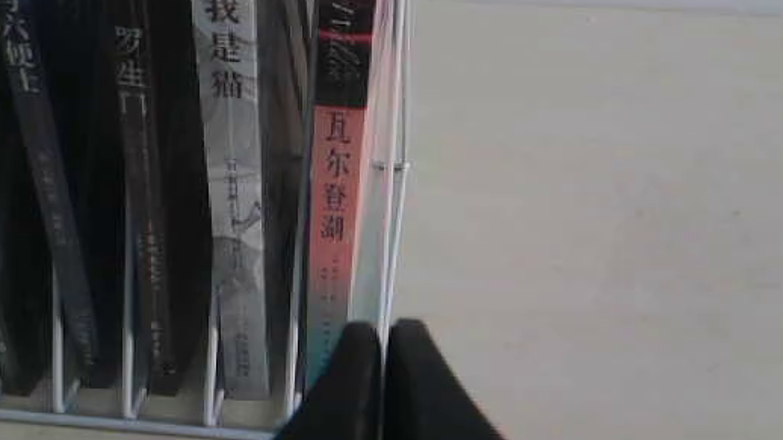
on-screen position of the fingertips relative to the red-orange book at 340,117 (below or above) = below
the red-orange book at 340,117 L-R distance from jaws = left 0.013 metres
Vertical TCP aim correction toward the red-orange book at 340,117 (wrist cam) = up
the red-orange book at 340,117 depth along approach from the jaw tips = 0.109 metres
